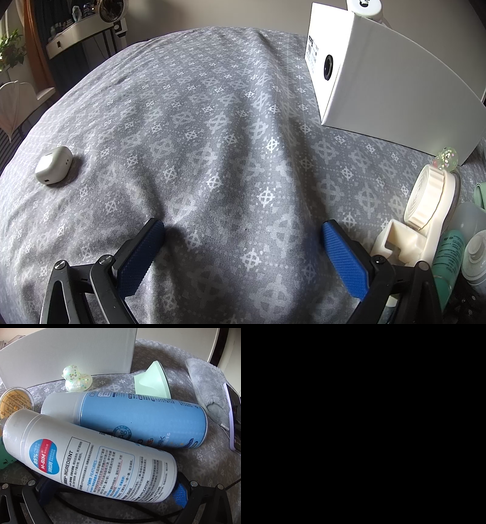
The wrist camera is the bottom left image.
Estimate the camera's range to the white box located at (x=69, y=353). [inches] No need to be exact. approx. 6 inches
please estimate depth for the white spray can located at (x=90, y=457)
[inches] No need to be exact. approx. 2 inches
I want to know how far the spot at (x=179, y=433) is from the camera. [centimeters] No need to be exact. approx. 9 centimeters
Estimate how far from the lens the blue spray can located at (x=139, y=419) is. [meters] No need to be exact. approx. 0.09 meters
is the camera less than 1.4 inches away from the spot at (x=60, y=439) no
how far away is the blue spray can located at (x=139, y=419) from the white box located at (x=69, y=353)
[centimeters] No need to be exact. approx. 16 centimeters
